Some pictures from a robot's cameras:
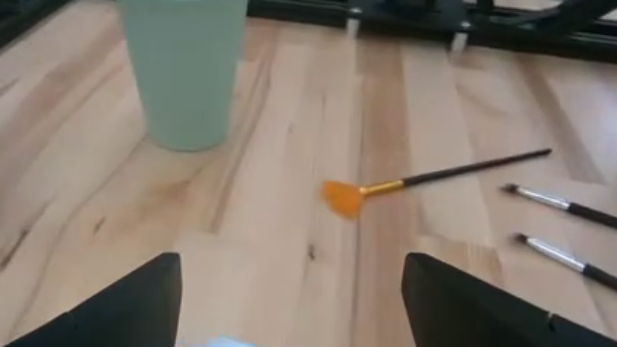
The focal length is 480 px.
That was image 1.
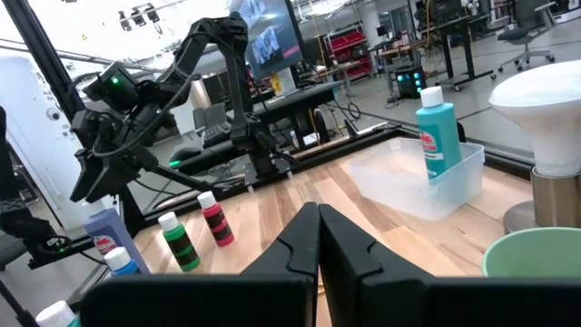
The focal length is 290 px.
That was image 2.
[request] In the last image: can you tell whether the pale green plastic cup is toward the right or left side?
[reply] right
